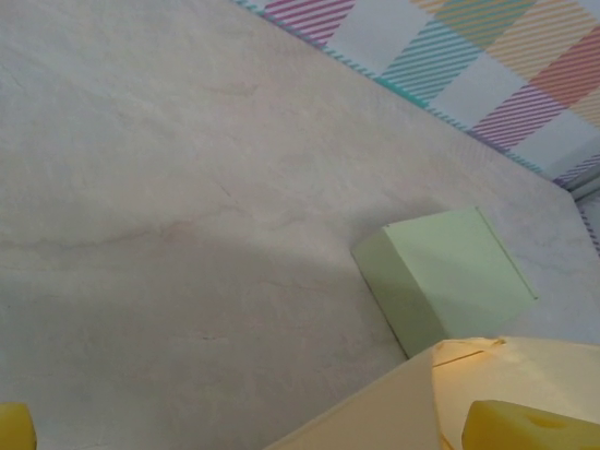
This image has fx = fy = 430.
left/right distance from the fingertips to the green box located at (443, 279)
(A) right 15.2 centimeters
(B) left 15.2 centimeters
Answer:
(A)
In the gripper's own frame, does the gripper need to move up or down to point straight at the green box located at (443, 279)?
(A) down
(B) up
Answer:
(A)
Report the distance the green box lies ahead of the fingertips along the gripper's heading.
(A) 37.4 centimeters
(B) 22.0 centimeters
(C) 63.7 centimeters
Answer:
(B)
